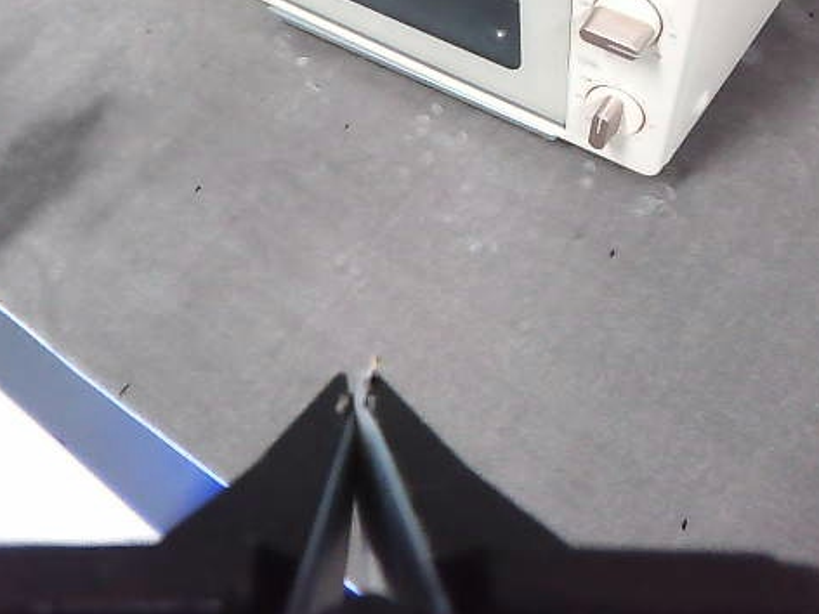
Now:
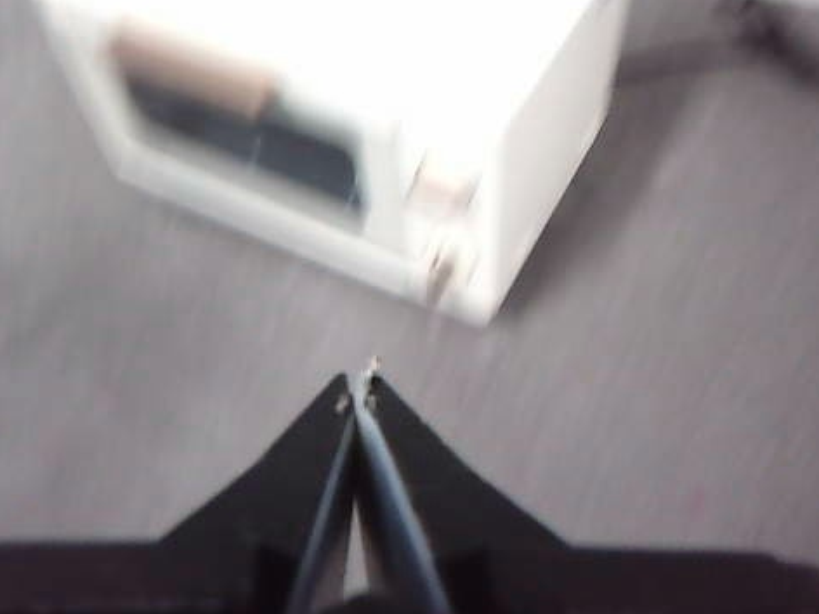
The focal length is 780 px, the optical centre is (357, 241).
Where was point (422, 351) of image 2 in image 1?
[573, 206]
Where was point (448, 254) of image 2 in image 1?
[621, 98]
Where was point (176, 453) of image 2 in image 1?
[308, 295]
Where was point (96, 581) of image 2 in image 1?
on the gripper
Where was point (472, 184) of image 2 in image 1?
[665, 15]
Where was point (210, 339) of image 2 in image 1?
[343, 181]
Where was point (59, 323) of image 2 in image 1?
[191, 157]
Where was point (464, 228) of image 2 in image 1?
[645, 67]
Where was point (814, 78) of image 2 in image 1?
out of view
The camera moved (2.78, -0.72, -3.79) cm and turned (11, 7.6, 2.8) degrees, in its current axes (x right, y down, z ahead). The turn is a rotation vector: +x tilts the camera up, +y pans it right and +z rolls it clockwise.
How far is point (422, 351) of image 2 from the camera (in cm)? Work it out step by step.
Match in image 1: (573, 206)
Lens distortion: small
Corrected for the turn = (573, 206) rotated by (-11, -7.6, -2.8) degrees = (468, 348)
Shift in x = 468 − 422 = 46 px
Pixels from centre = 468 − 357 = 111 px
Depth = (focal length × move right − pixels from centre × move ahead) / shift = (780 × 2.78 − 111 × (-3.79)) / 46 = (2168.4 − (-420.69)) / 46 = 2589.09 / 46 = 56.3 cm
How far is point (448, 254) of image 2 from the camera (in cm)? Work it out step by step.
Match in image 1: (621, 98)
Lens distortion: small
Corrected for the turn = (621, 98) rotated by (-11, -7.6, -2.8) degrees = (503, 242)
Shift in x = 503 − 448 = 55 px
Pixels from centre = 503 − 357 = 146 px
Depth = (focal length × move right − pixels from centre × move ahead) / shift = (780 × 2.78 − 146 × (-3.79)) / 55 = (2168.4 − (-553.34)) / 55 = 2721.74 / 55 = 49.5 cm
